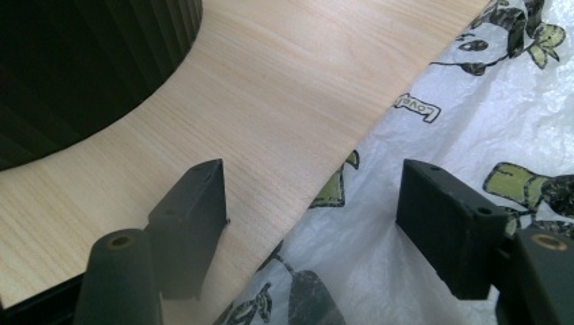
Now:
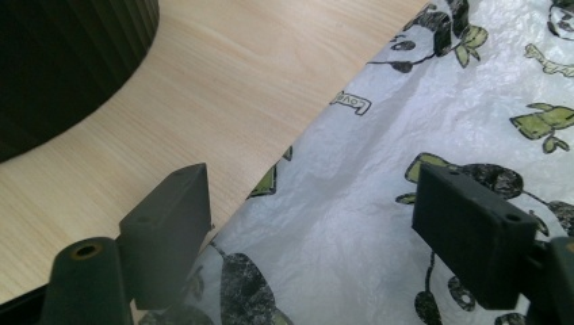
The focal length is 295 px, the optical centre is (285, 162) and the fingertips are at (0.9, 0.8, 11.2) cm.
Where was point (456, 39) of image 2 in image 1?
[529, 39]
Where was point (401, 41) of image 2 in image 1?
[471, 40]
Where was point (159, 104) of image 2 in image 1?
[205, 101]
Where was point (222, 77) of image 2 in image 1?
[272, 74]
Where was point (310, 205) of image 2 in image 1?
[377, 220]
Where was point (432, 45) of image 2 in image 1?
[506, 45]
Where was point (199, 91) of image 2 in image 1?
[248, 88]
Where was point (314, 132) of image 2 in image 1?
[378, 138]
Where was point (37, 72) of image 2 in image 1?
[85, 60]
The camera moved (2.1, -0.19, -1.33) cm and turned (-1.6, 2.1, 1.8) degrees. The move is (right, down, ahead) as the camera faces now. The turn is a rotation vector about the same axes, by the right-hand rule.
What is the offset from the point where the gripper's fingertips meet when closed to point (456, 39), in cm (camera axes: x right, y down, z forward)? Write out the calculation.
Match in image 1: (529, 39)
Lens distortion: small
Corrected for the turn = (529, 39) rotated by (1.6, -2.1, -1.8) degrees = (510, 26)
Shift in x = 510 - 456 = 54 px
Pixels from centre = 510 - 285 = 225 px
Depth = (focal length * move right - pixels from centre * move ahead) / shift = (295 * 2.1 - 225 * (-1.33)) / 54 = (619.5 - (-299.25)) / 54 = 918.75 / 54 = 17.0 cm
Right of the camera: about 10.0 cm
Down from the camera: about -7.2 cm
From the fingertips = (right, down, depth) - fingertips = (10.0, -7.2, 17.0) - (0.9, 0.8, 11.2) = (9.1, -8.0, 5.8) cm
If I closed now, would that point be between the fingertips? no
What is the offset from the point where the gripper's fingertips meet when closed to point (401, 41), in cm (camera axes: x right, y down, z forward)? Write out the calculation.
Match in image 1: (471, 40)
Lens distortion: small
Corrected for the turn = (471, 40) rotated by (1.6, -2.1, -1.8) degrees = (454, 27)
Shift in x = 454 - 401 = 53 px
Pixels from centre = 454 - 285 = 169 px
Depth = (focal length * move right - pixels from centre * move ahead) / shift = (295 * 2.1 - 169 * (-1.33)) / 53 = (619.5 - (-224.77)) / 53 = 844.27 / 53 = 15.9 cm
Right of the camera = (x - centre x) * depth / focal length = (401 - 285) * 15.9 / 295 = 6.3 cm
Down from the camera = (y - centre y) * depth / focal length = (41 - 162) * 15.9 / 295 = -6.5 cm
From the fingertips = (right, down, depth) - fingertips = (6.3, -6.5, 15.9) - (0.9, 0.8, 11.2) = (5.4, -7.3, 4.7) cm
If I closed now, would that point be between the fingertips? no
